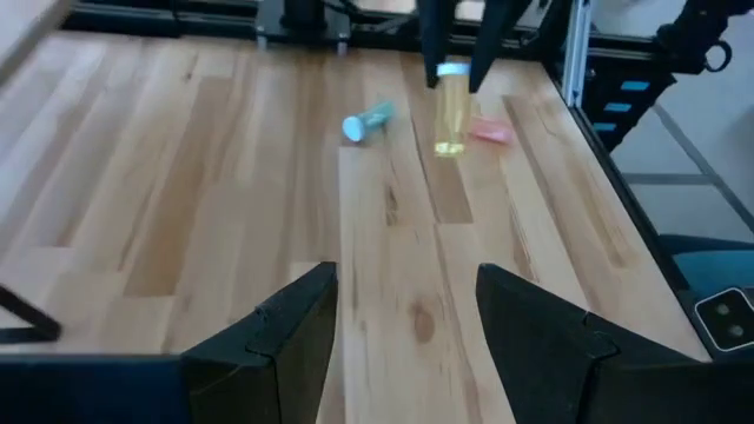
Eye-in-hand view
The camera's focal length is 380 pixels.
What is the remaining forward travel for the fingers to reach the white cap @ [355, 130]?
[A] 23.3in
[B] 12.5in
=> [B] 12.5in
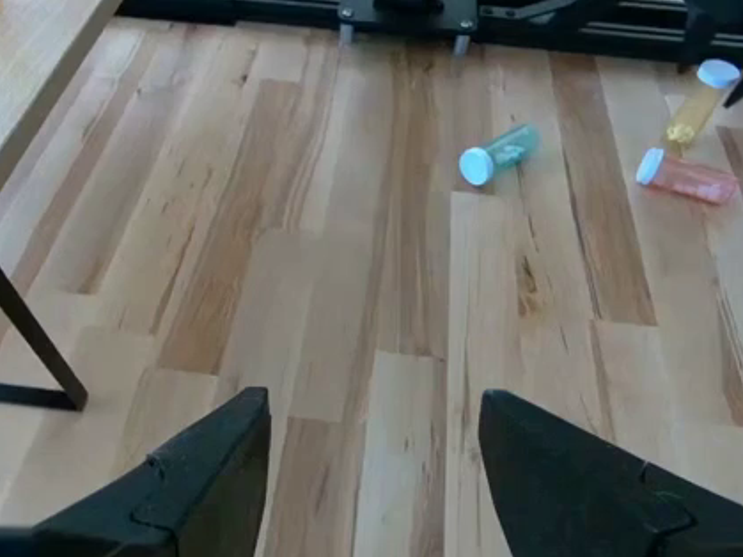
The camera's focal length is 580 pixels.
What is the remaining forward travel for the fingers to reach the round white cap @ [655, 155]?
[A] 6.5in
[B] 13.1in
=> [B] 13.1in
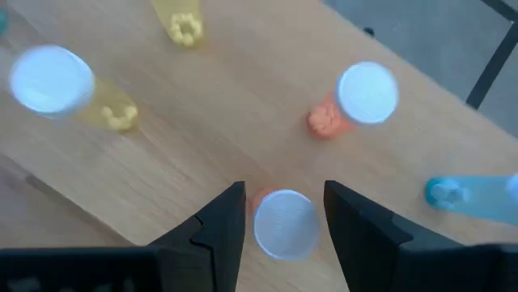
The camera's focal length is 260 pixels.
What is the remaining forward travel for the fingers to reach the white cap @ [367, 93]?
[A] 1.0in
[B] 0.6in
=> [B] 0.6in
